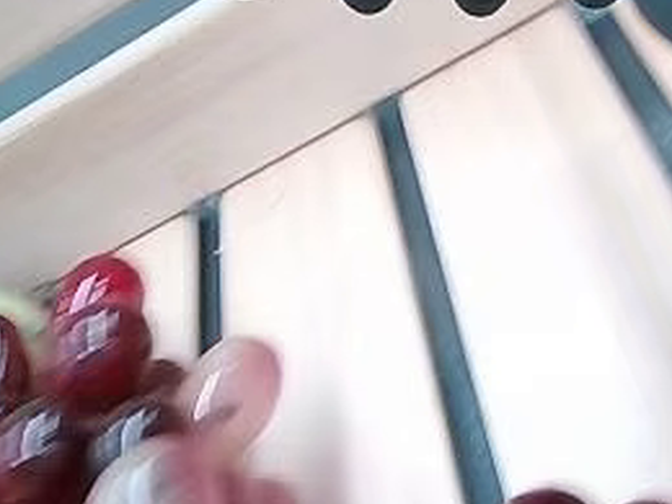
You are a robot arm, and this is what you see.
**Question:** Pixel [195, 466] and pixel [373, 192]: which of them is farther from the lens?
**Answer:** pixel [373, 192]

**Question:** Compute the depth of pixel [267, 42] in camera coordinates. Use cm.
**Answer:** ~25.1 cm

**Question:** Pixel [373, 192] and pixel [466, 99]: distance (cm)?
**Answer:** ~4.1 cm

**Question:** What's nearer the camera in this picture, pixel [161, 179] or pixel [466, 99]?
**Answer:** pixel [466, 99]

**Question:** Camera-to-pixel [213, 463] range (cm)?
**Answer:** ~14.9 cm

**Question:** what is distance between pixel [213, 463] and pixel [195, 466]
Use cm.
**Answer:** ~0.5 cm

**Question:** What's the z-distance of pixel [174, 319] from the camera (cm)?
**Answer:** ~27.7 cm

**Question:** Roughly how far is pixel [161, 179] from pixel [267, 42] in the actual scene (cm)?
**Answer:** ~6.6 cm

